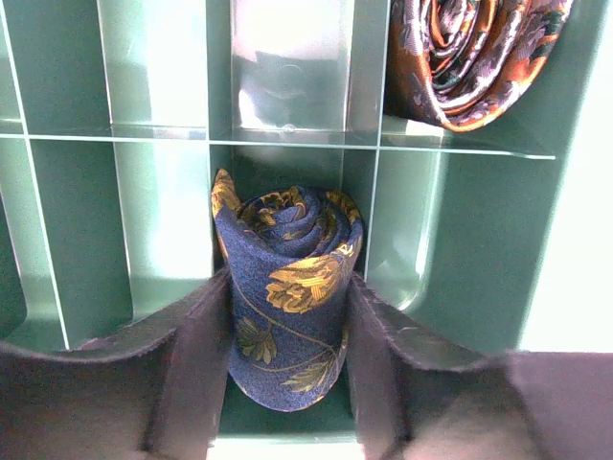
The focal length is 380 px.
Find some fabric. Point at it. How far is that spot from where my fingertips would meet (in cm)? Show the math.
Where the fingertips would meet: pixel (290, 277), depth ≈ 14.9 cm
Fabric: pixel (465, 57), depth ≈ 14.2 cm
Forward = object depth - fingertip depth = 14.2 - 14.9 = -0.7 cm
Right of the fingertips ≈ 6.7 cm
Down from the fingertips ≈ -8.4 cm
Total distance = √(forward² + right² + down²) = √((-0.7)² + 6.7² + (-8.4)²) = 10.8 cm
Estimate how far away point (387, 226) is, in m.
0.213
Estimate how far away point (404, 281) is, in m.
0.224
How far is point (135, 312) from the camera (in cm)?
22.2
